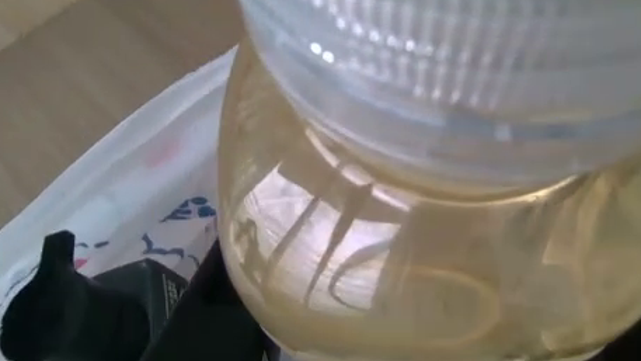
the bag near (129, 176) vs pixel (4, 100), which is further away
1: pixel (4, 100)
2: the bag near (129, 176)
1: pixel (4, 100)
What's the range from the camera to pixel (13, 28)?
1: 19.0 inches
2: 39.5 inches
3: 9.2 inches
1: 19.0 inches
Pixel (184, 194) is how far from the camera?
1: 8.4 inches
2: 17.5 inches
1: 8.4 inches
camera to pixel (153, 172) distance pls
1: 8.1 inches
2: 4.1 inches
3: 2.1 inches
1: 8.1 inches
Tell me the distance between the camera and pixel (185, 90).
1: 5.0 inches
2: 12.7 inches
3: 8.0 inches
3: 8.0 inches
So how far away from us is pixel (35, 309) in this picture?
1: 18.9 inches
2: 33.3 inches
3: 6.1 inches
4: 10.7 inches
3: 6.1 inches
